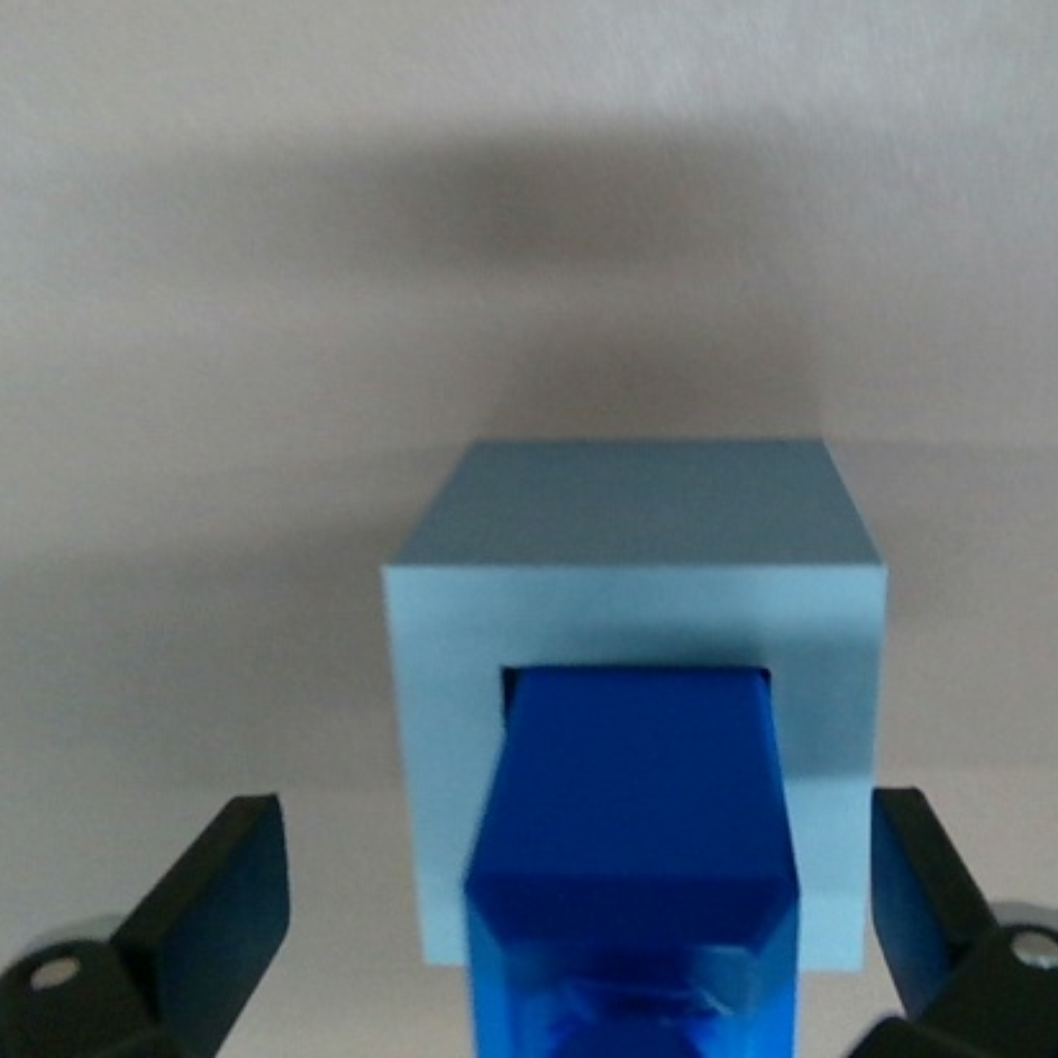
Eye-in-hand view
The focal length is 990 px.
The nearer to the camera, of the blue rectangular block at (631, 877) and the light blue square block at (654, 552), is the blue rectangular block.
